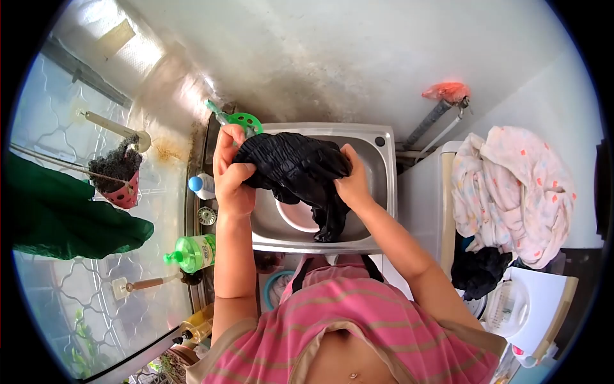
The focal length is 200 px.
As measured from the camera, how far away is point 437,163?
545 mm

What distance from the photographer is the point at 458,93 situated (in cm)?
49.9

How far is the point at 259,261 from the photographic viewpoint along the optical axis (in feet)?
3.99

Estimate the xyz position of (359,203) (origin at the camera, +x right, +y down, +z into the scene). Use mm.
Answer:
(89, 24, 336)

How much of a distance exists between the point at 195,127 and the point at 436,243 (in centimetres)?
92.8

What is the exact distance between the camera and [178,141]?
567 mm

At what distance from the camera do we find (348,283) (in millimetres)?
312

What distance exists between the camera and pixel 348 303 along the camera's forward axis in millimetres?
268

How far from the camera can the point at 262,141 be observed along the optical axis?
0.22 metres

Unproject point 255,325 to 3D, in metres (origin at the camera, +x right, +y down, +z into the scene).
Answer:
(-0.083, 0.215, 0.250)

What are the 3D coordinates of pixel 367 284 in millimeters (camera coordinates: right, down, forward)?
(105, 168, 308)

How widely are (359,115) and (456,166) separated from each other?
57.0 cm

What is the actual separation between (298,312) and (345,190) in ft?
0.72

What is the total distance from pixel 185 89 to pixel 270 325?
68.7cm

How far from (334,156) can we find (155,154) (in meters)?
0.56

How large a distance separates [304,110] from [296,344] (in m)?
0.89

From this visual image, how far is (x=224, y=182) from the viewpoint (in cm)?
20.9

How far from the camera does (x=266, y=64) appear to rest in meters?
0.55
